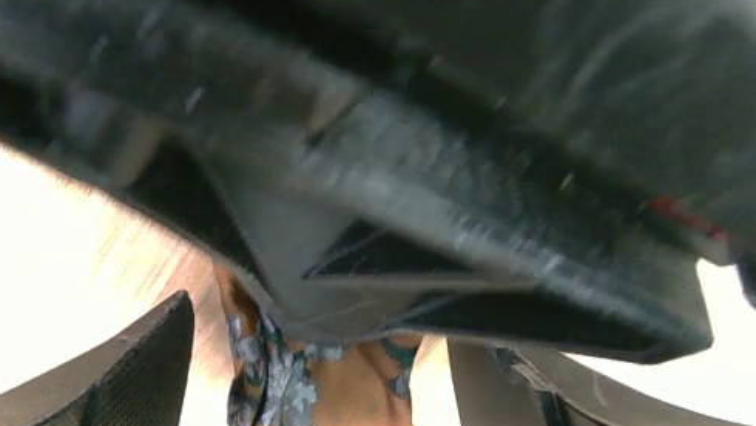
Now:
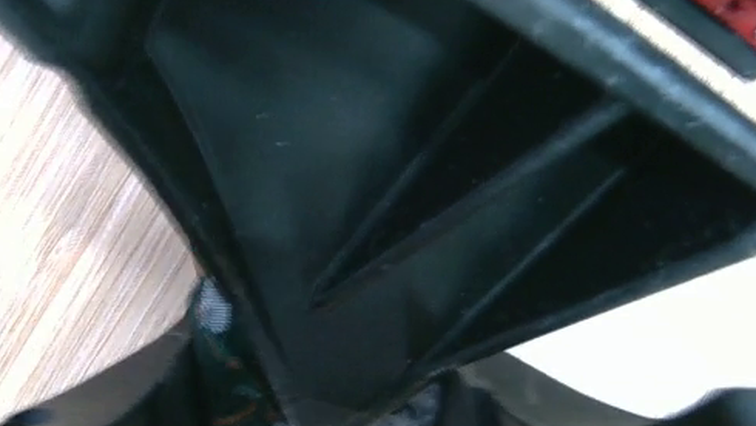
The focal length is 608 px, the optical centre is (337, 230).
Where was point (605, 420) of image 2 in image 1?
on the gripper
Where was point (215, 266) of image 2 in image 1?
on the gripper
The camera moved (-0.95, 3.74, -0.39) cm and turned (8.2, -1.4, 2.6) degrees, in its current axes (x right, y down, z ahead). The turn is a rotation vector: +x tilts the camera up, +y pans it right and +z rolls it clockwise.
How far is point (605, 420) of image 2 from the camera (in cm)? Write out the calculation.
Match in image 1: it moves with the camera, so can't triangulate
Depth ≈ 7.0 cm
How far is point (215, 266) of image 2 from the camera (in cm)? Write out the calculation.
Match in image 1: it moves with the camera, so can't triangulate
Depth ≈ 7.0 cm
